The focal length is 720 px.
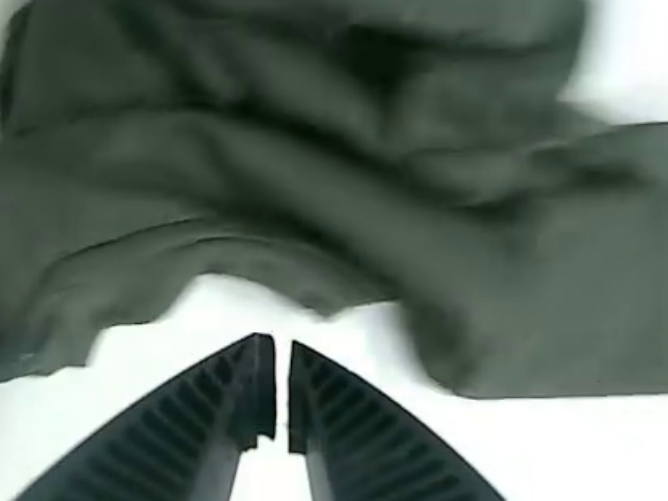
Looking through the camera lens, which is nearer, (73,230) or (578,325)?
(73,230)

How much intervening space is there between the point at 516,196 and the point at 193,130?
0.108m

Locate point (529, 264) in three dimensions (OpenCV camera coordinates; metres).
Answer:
(0.064, 0.005, 0.241)

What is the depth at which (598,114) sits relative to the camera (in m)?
0.249

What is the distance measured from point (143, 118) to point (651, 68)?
0.170 meters

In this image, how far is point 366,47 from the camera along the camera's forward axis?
0.762 ft

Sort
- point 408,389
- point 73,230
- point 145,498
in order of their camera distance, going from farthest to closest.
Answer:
point 408,389, point 73,230, point 145,498

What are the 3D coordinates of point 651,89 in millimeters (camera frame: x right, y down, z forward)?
(108, -55, 251)

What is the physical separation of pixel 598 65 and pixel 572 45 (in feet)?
0.039

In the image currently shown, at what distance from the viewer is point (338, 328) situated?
244mm

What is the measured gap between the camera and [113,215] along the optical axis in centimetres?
20.7

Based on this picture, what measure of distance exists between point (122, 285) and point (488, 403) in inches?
5.15

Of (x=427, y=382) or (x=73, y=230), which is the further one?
(x=427, y=382)

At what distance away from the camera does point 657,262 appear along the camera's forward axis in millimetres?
256

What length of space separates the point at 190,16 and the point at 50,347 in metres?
0.108

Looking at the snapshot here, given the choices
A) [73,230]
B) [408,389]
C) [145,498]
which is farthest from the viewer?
[408,389]

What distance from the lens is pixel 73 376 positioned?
0.235 metres

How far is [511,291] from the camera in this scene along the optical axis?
23.7cm

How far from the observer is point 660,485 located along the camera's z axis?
26.6cm

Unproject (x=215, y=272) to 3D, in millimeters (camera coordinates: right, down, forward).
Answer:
(-38, 7, 230)

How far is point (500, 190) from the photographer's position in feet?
0.788

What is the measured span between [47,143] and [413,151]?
4.36 inches
